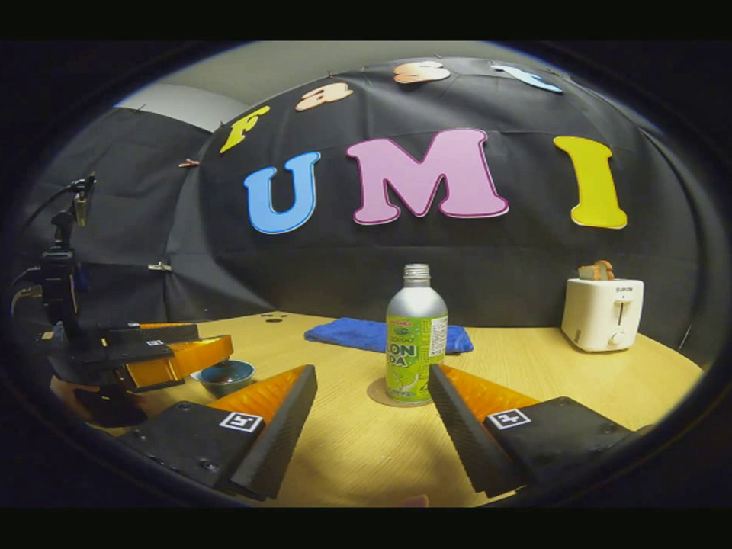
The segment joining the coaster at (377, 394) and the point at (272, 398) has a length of 8.0 inches.
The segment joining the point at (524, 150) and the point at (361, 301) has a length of 22.7 inches.
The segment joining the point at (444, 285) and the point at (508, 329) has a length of 7.9 inches.
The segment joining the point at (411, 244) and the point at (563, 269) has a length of 14.0 inches.
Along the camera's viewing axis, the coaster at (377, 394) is 10.4 inches out.
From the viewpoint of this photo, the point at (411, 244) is 20.9 inches away.
